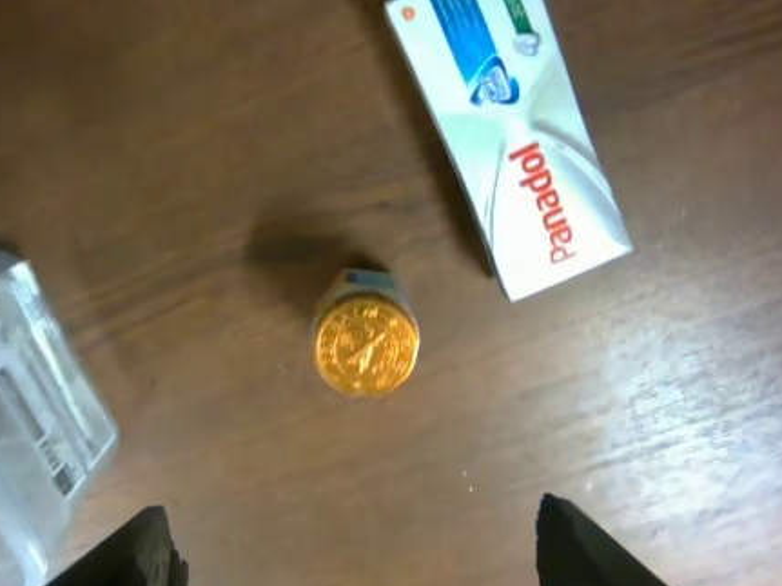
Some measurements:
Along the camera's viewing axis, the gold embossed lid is 21.8 cm out.
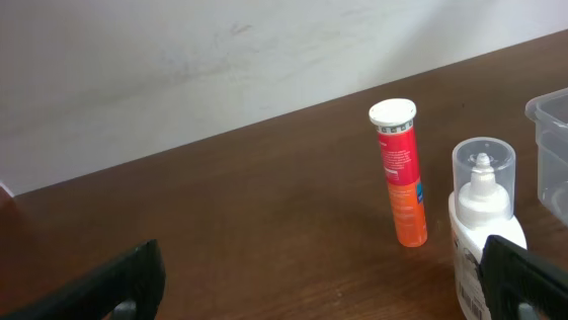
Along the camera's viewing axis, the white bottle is 17.8 cm out.
